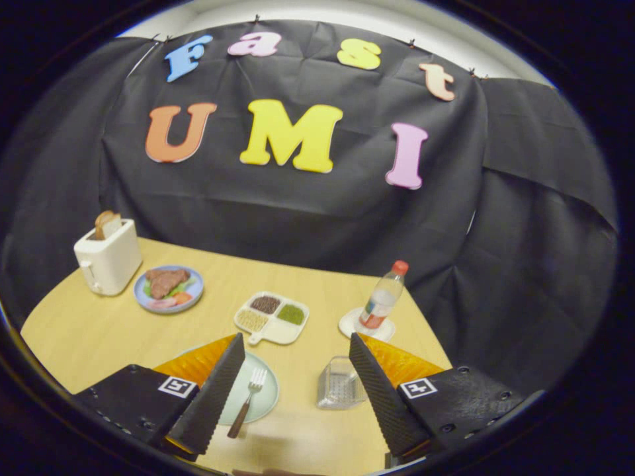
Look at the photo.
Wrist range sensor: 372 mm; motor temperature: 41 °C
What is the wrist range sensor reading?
372 mm
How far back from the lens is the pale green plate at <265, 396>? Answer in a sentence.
It's about 25.5 cm away.
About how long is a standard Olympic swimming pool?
50 metres
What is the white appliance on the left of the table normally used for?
It is used for toasting slices of bread.
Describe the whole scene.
A light wooden table holds a toaster, a plate of food, a divided dish, a bottle, a clear container and a plate with a fork. Behind it hangs a black cloth with colourful letters spelling "Fast UMI". Two gripper fingers reach in from the bottom of the view.
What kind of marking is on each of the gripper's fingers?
A square black-and-white marker
